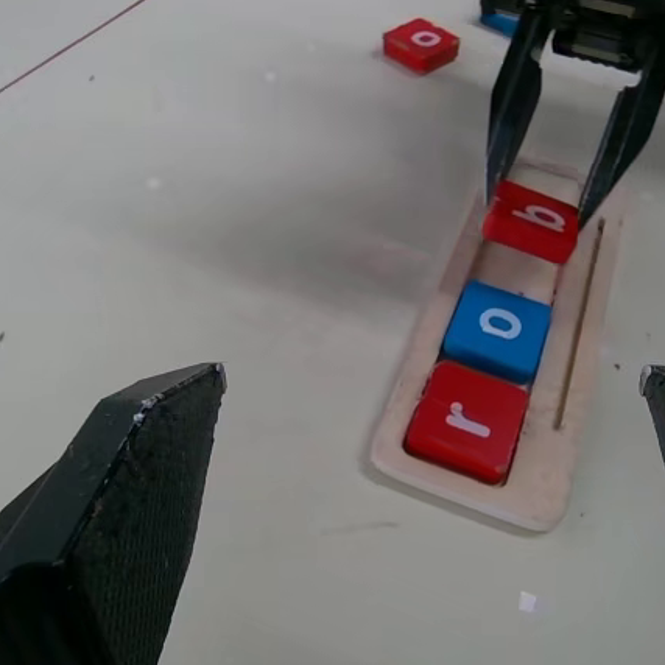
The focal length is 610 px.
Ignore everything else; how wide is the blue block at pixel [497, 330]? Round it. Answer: About 0.03 m.
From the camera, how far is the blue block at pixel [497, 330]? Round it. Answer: The blue block at pixel [497, 330] sits about 0.19 m away.
